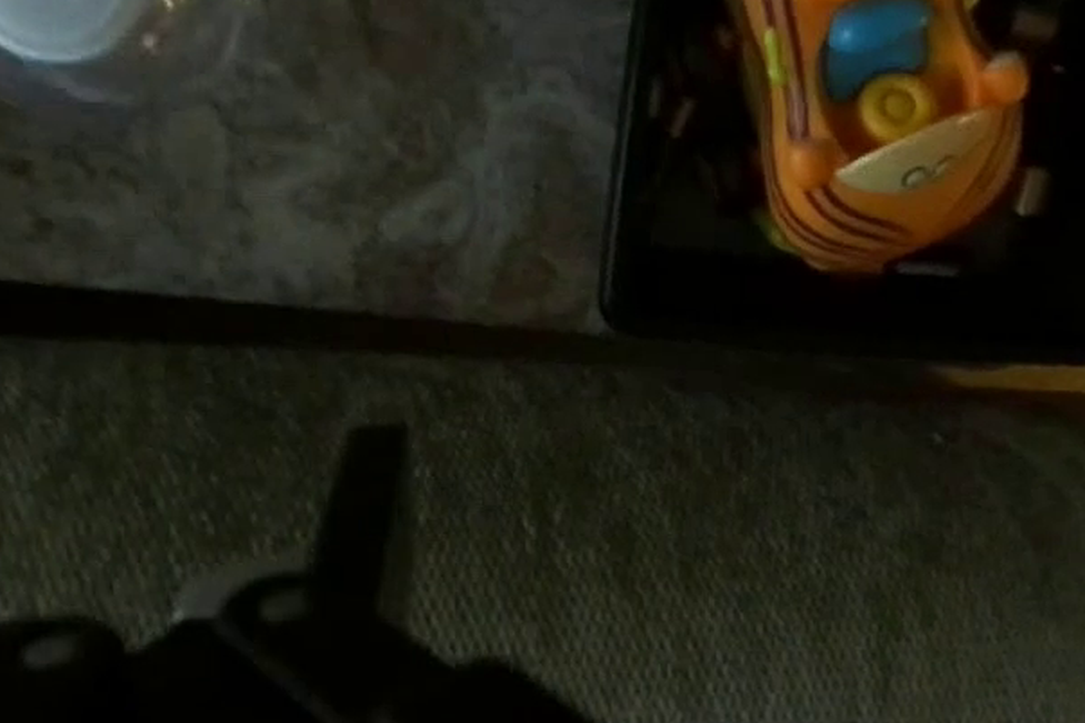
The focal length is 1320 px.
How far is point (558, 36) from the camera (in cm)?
40.7
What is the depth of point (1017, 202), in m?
0.43
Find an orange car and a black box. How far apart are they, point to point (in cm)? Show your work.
Orange car: pixel (882, 45), depth ≈ 36.1 cm
Black box: pixel (891, 330), depth ≈ 41.6 cm
Gap across the image ≈ 8.1 cm
Depth gap = 41.6 - 36.1 = 5.5 cm
Distance = √(gap across the image² + depth gap²) = √(8.1² + 5.5²) = 9.8 cm
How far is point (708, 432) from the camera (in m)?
0.38
